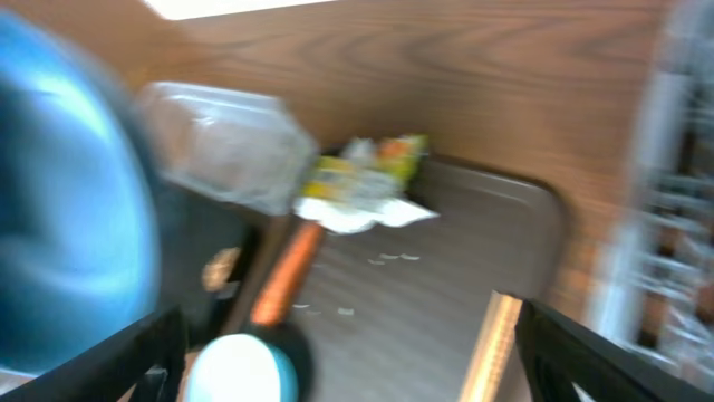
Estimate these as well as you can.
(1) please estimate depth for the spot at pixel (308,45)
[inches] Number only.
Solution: 23.0
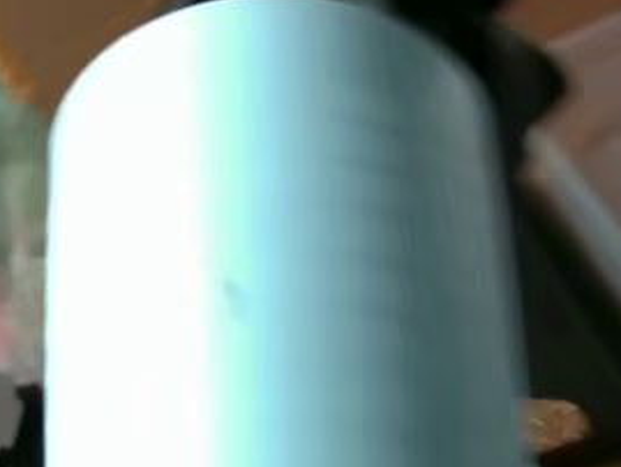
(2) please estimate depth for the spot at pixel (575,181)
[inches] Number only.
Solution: 19.2
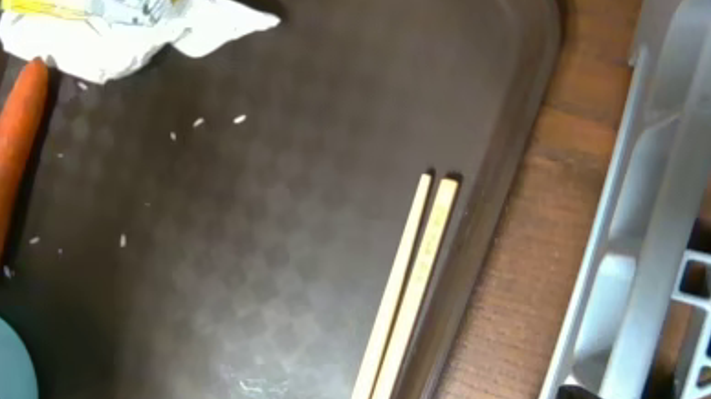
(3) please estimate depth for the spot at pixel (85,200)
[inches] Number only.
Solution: 12.2
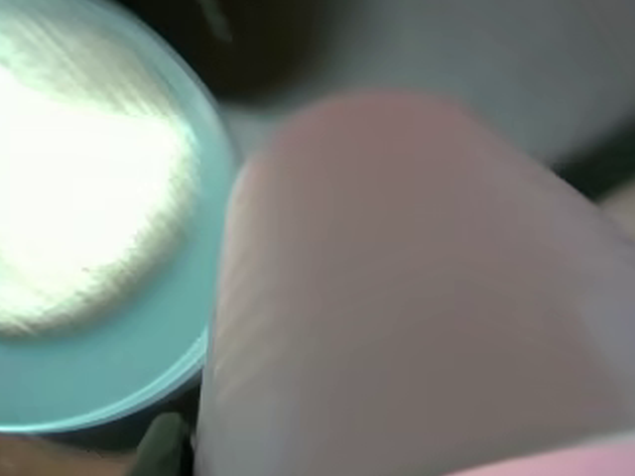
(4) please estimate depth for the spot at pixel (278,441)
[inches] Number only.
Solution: 2.5
